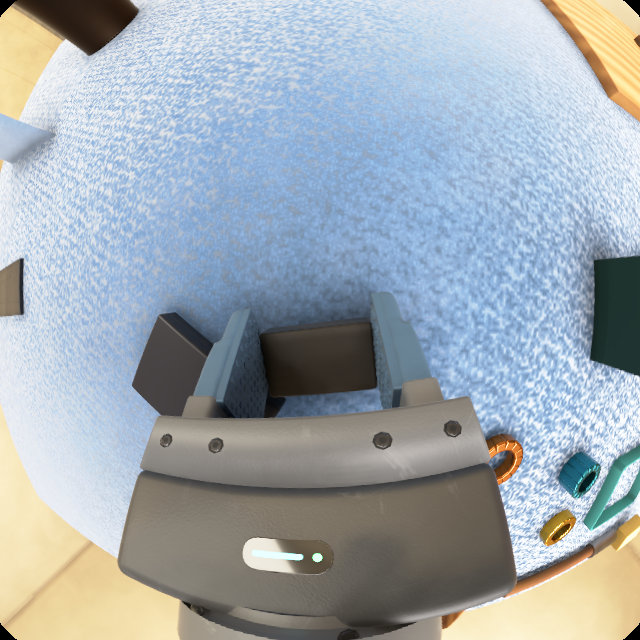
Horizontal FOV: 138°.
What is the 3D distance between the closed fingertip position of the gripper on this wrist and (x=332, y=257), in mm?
40

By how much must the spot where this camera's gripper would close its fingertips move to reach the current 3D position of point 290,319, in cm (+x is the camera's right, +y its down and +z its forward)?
(-1.4, -0.6, 1.4)

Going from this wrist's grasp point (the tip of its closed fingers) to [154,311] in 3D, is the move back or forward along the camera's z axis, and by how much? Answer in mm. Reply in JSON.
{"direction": "forward", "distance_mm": 24}

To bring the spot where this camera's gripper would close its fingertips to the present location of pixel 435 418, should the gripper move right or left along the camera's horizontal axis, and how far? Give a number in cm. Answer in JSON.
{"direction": "right", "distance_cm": 3.1}

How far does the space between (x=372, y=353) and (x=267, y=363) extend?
51 mm

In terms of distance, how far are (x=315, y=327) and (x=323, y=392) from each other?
3.2cm

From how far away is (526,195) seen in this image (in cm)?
12.0

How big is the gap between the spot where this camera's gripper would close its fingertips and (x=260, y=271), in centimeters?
4.7

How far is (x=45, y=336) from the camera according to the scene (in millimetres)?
178

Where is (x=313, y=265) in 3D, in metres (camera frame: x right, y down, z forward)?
(-0.003, -0.029, 0.141)

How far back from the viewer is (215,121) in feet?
0.451

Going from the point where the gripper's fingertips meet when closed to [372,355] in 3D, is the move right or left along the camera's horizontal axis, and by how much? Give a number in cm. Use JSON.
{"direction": "right", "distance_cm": 2.7}

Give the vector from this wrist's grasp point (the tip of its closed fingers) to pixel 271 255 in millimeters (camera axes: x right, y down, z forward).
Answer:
(-25, -41, 11)

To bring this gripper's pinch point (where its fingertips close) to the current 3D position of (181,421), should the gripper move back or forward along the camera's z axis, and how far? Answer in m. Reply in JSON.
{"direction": "back", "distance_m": 0.062}

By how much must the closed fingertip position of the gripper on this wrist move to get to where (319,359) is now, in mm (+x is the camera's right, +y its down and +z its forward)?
(2, 13, -7)

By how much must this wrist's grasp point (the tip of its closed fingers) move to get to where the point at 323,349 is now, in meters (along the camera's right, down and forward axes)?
(0.004, 0.008, -0.008)

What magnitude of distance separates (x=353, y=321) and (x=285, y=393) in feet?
0.162

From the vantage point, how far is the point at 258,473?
0.181 feet

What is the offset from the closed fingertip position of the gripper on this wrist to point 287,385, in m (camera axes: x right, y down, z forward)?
(-0.014, 0.027, -0.003)

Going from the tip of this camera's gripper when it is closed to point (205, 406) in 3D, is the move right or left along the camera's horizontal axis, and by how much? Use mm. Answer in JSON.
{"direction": "left", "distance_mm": 36}
